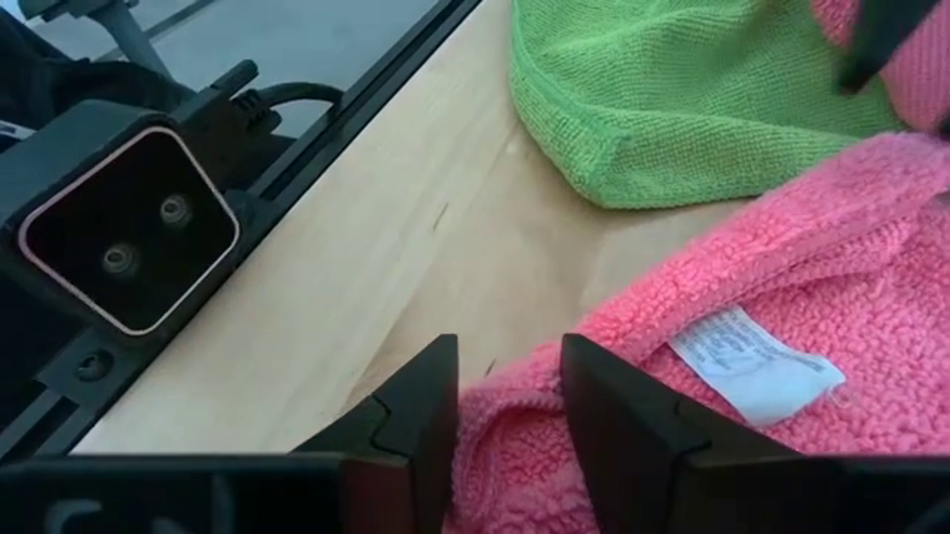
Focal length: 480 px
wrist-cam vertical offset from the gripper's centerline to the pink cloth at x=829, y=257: 1.8 cm up
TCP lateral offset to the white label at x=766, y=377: 5.3 cm to the right
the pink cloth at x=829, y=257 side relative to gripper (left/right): right
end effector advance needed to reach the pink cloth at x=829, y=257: 1.3 cm
